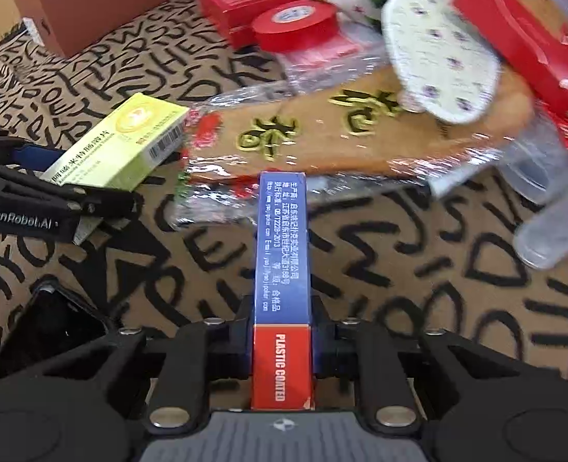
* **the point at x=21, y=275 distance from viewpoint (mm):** 214
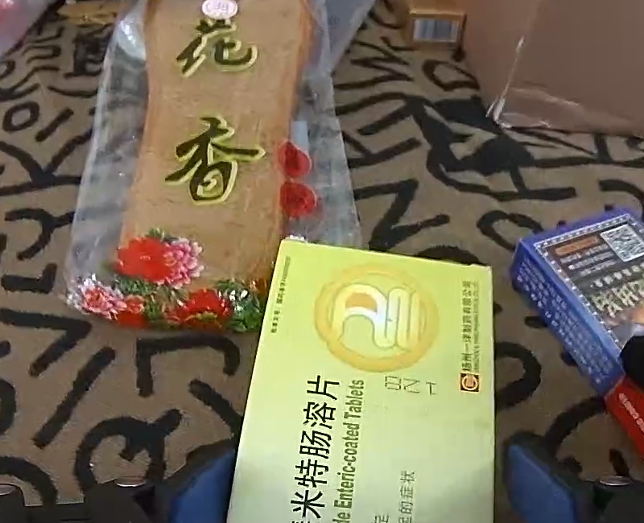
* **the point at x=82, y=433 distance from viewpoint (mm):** 168
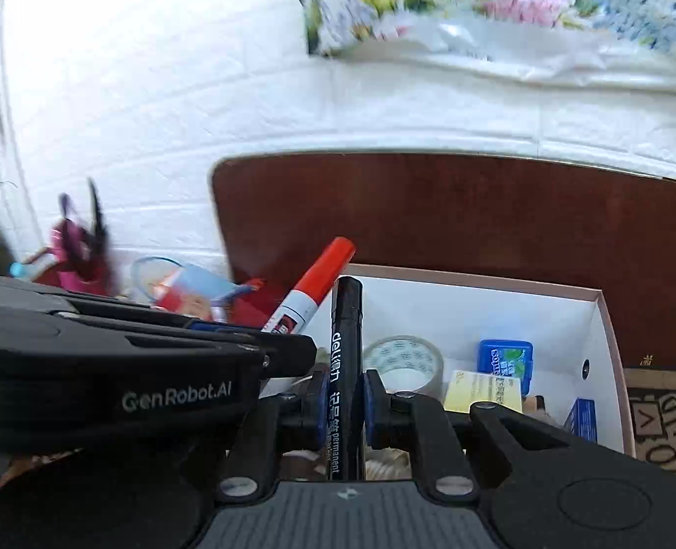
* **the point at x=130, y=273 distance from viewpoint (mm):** 613
